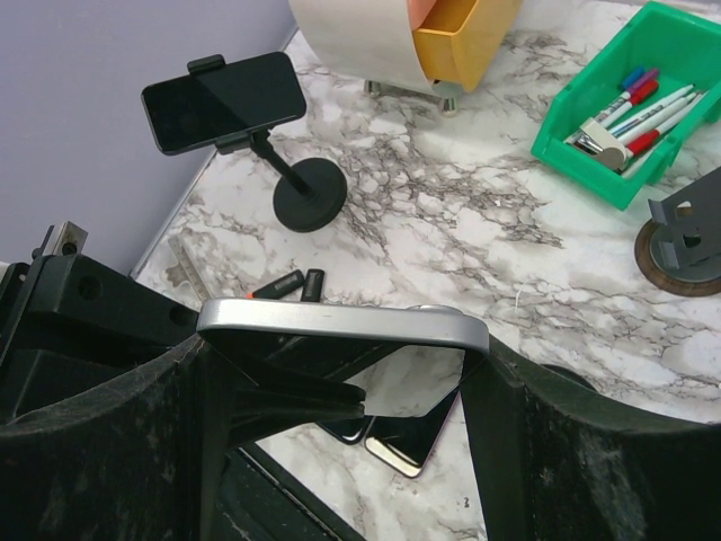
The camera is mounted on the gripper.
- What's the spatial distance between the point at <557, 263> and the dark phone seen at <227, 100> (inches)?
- About 14.9 in.
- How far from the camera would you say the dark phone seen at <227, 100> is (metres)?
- Maybe 0.422 m.
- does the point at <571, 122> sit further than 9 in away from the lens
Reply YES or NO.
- YES
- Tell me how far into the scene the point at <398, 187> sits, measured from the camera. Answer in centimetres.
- 58.3 cm.
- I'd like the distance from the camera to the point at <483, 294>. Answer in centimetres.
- Approximately 49.7 cm.
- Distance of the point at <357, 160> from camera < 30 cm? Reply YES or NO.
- NO
